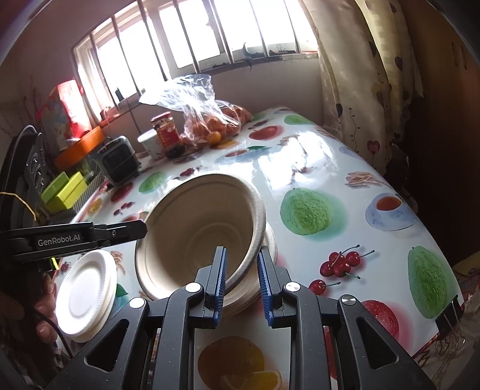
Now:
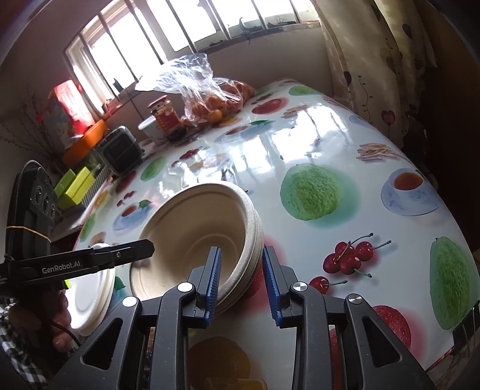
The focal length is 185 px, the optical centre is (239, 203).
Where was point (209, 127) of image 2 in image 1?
[208, 148]
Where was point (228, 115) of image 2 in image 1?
[226, 137]
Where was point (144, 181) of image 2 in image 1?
[143, 193]
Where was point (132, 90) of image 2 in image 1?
[133, 101]
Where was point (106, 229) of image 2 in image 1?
hidden
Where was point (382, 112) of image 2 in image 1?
[368, 142]
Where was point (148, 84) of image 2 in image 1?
[152, 98]
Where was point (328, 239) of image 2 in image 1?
[322, 250]
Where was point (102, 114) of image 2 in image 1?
[99, 121]
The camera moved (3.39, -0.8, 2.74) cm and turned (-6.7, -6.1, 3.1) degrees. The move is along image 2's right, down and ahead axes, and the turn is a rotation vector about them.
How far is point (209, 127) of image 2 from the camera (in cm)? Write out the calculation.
Same point in image 1: (208, 148)
Lens distortion: too large to triangulate
Depth by eye ≈ 45.8 cm
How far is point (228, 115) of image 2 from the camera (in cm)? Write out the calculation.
Same point in image 1: (226, 137)
Lens distortion: too large to triangulate
Depth by eye ≈ 45.4 cm
